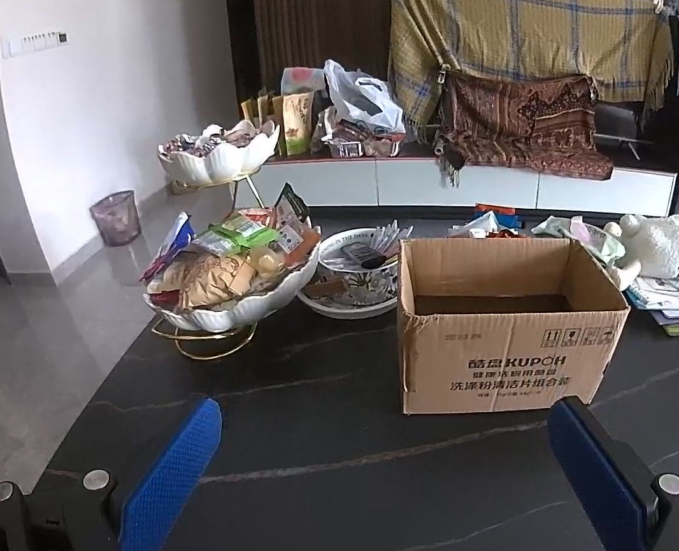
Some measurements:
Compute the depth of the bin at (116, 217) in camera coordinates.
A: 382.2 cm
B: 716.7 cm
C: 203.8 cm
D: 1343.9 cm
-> C
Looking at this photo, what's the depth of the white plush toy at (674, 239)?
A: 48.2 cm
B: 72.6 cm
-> A
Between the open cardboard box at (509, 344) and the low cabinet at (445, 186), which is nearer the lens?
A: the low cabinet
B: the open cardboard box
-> B
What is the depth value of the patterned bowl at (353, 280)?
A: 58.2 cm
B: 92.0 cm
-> A
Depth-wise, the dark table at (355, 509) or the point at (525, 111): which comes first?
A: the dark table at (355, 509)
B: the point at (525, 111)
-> A
